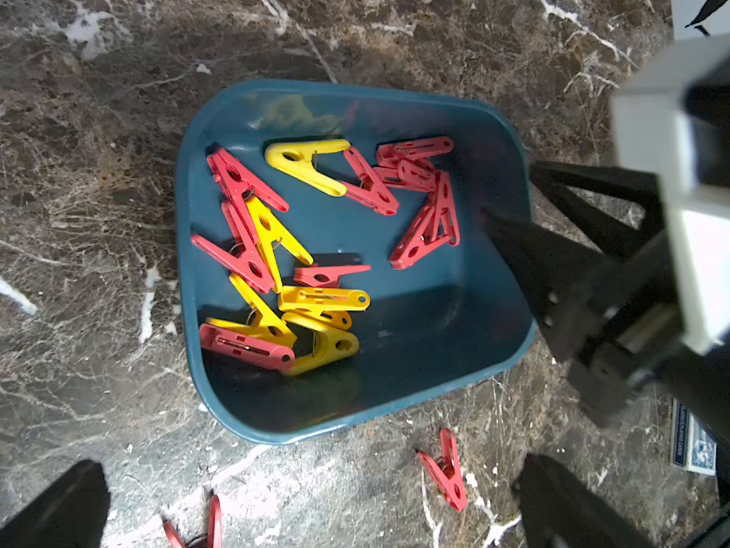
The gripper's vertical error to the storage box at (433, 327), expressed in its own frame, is 117 millimeters down.
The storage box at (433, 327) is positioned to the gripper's right.
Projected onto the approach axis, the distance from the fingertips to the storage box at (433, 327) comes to 198 millimeters.
